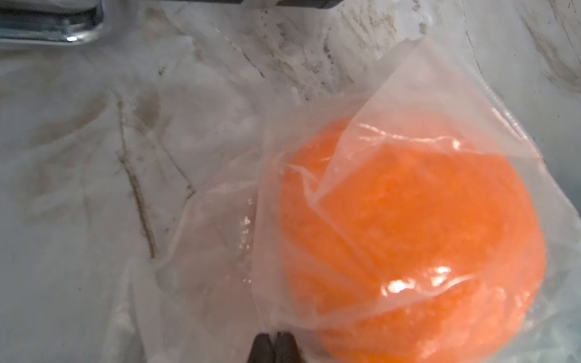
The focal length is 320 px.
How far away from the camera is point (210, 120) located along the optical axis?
0.125m

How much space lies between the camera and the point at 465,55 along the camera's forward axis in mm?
192

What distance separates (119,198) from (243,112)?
0.055 metres

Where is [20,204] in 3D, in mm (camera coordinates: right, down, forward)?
(-84, 7, 97)

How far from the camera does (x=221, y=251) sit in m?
0.124

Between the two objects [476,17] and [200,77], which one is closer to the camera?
[200,77]

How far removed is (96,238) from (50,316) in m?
0.025

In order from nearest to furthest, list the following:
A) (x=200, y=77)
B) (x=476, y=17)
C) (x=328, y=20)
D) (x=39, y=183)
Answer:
(x=39, y=183), (x=200, y=77), (x=328, y=20), (x=476, y=17)

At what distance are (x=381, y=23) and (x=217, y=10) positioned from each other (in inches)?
3.40

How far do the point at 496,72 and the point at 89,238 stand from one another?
0.760 ft

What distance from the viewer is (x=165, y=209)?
11.6 cm

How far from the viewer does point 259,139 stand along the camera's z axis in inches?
5.23

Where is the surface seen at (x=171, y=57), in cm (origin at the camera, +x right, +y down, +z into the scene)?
(-4.6, -4.4, 11.9)

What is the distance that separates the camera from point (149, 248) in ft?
0.370

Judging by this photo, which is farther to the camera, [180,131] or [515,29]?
[515,29]

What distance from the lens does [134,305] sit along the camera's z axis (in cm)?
11.0

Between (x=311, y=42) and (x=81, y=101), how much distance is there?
0.097 metres

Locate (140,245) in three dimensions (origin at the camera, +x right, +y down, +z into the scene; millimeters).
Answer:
(-53, 21, 111)

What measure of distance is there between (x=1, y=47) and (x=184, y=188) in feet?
0.223

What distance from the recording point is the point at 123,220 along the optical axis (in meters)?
0.109

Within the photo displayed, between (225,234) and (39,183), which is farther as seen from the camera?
(225,234)

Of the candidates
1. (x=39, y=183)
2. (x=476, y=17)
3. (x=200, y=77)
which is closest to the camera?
(x=39, y=183)

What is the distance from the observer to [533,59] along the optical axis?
8.73 inches
